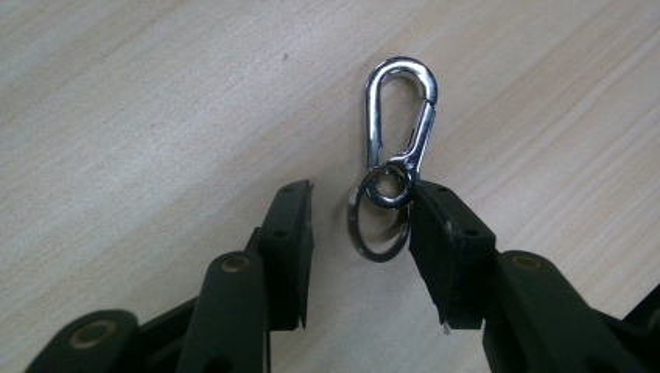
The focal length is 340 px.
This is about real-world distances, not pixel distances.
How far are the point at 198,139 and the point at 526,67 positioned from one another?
0.118 meters

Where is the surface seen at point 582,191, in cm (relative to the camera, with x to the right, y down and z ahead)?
(9.9, 0.2, 13.2)

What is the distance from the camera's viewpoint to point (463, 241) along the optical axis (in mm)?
70

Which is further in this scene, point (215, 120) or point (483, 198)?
point (483, 198)

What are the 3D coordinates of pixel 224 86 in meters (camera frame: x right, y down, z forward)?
(-0.032, -0.031, 0.103)

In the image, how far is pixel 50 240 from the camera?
97mm

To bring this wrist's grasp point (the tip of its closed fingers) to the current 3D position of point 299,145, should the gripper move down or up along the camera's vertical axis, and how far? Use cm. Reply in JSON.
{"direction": "up", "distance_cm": 2.1}

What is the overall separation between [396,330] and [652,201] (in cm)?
12.1

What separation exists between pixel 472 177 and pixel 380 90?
46 mm

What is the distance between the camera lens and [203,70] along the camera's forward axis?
10.1cm

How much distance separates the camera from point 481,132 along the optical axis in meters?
0.121

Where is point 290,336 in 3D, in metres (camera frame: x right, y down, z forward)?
(-0.013, 0.050, 0.113)

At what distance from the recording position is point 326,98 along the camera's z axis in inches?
4.30

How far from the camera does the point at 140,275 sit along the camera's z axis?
102mm

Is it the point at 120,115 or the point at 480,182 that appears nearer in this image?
the point at 120,115

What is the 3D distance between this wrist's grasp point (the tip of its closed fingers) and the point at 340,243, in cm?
1.3

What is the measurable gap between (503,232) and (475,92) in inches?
2.08

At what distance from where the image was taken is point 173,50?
9.9 centimetres

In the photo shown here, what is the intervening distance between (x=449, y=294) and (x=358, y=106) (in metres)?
0.065

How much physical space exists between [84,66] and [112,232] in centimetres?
4.8

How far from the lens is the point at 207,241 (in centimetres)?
10.5

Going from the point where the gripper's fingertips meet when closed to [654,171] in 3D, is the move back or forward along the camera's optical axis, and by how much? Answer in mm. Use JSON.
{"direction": "forward", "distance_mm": 25}

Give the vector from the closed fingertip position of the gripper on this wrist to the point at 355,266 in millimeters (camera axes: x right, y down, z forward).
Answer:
(-1, 20, 2)

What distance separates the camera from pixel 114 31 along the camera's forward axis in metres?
0.096
